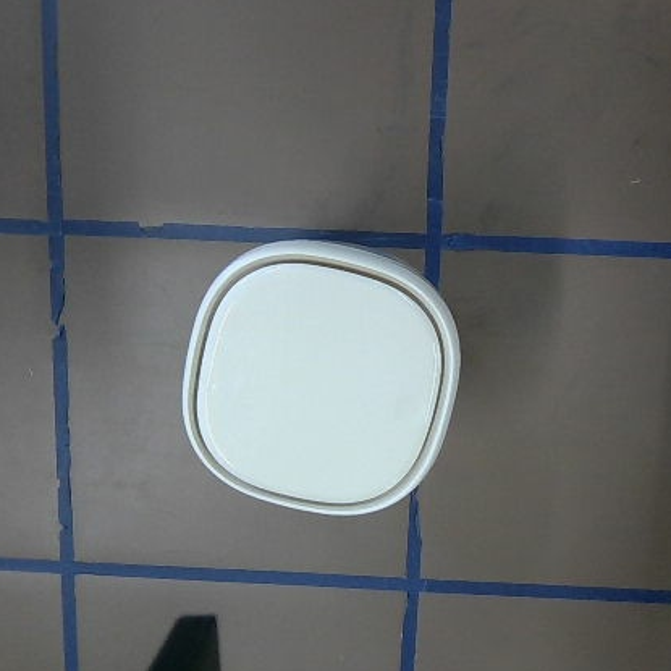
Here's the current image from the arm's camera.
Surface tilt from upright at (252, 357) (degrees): 89°
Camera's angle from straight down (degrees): 12°
